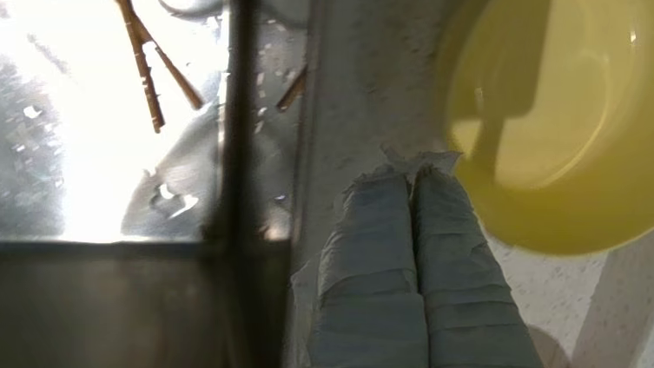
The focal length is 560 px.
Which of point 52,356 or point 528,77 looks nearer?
point 528,77

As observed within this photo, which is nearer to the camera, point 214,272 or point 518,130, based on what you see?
point 518,130

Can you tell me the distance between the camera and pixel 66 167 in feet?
1.399

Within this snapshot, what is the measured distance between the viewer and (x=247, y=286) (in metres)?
0.400

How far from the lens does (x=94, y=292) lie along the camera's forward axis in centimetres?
41.5

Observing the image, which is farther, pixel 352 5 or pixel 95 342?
pixel 95 342

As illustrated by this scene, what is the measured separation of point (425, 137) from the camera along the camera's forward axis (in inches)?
9.21

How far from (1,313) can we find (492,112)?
0.350 m

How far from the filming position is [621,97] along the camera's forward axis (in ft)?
0.757

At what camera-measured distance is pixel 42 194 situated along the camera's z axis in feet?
1.407

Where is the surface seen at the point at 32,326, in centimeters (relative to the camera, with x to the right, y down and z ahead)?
(-19.9, 9.7, 37.9)

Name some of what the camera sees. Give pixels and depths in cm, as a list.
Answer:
- sink (9, 340): 36.5 cm
- chopsticks (127, 18): 39.9 cm
- pale-yellow bowl (600, 80): 23.1 cm
- counter (358, 63): 21.8 cm

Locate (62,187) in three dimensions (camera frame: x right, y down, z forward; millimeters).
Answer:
(-200, 4, 430)

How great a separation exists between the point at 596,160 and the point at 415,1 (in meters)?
0.102

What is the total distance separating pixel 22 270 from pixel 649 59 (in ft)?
1.405

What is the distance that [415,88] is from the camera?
225mm

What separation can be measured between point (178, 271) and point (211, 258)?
2.9 cm

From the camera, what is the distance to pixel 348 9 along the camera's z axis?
21.0cm
